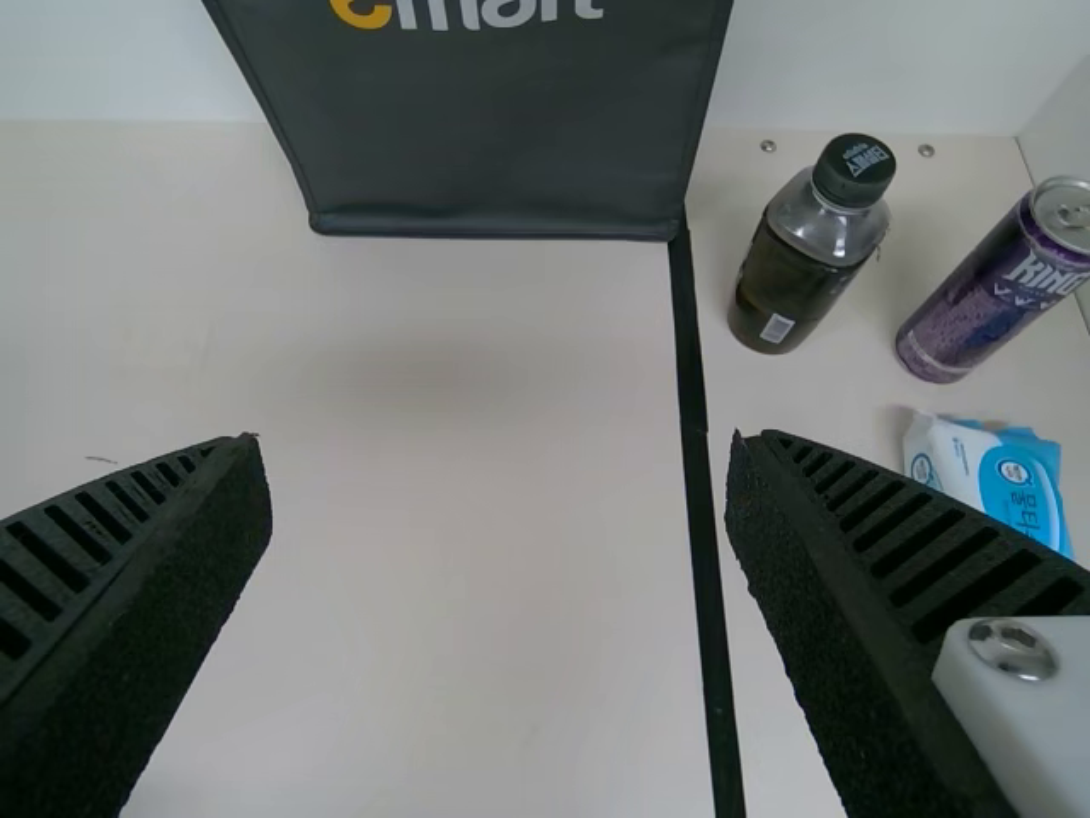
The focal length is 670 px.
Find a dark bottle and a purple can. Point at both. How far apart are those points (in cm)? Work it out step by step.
Dark bottle: at (809, 247), depth ≈ 40.2 cm
Purple can: at (1005, 282), depth ≈ 39.7 cm
Gap in the image plane ≈ 11.9 cm
Depth gap = 40.2 − 39.7 = 0.5 cm
Total distance = √(gap in the image plane² + depth gap²) = √(11.9² + 0.5²) = 11.9 cm
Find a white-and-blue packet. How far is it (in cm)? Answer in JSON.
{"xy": [992, 481], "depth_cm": 42.1}
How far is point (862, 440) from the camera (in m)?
0.480
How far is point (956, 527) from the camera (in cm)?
8.0
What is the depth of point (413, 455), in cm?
46.6
